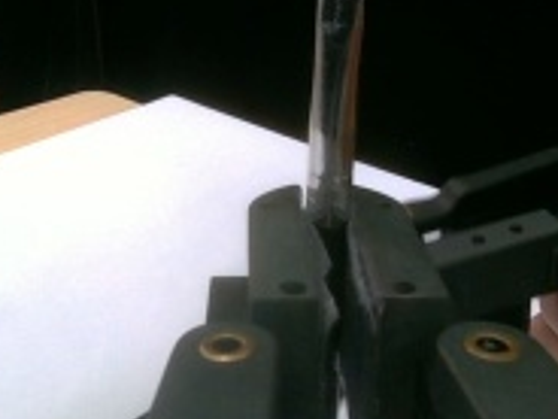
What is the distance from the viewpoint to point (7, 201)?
0.419m

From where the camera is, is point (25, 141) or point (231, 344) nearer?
point (231, 344)

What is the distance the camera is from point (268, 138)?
0.569 meters

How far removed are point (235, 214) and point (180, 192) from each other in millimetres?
45

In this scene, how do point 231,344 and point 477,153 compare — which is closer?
point 231,344

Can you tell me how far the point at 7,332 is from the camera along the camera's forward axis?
31.4cm

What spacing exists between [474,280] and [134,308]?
0.734 ft

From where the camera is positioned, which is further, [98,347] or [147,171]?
[147,171]

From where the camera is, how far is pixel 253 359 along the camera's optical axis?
68mm

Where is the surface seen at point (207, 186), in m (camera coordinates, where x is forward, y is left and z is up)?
(0.476, 0.052, 0.017)

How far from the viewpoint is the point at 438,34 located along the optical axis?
98.8 cm

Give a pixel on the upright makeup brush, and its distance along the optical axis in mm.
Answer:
(335, 83), 91 mm

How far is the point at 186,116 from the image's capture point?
1.925 ft

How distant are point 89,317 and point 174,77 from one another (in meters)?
1.066

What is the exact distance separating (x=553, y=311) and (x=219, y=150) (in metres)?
0.373

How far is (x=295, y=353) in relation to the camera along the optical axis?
0.078m

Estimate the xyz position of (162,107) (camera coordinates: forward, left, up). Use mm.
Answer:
(599, 107, 93)

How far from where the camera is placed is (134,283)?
0.364m
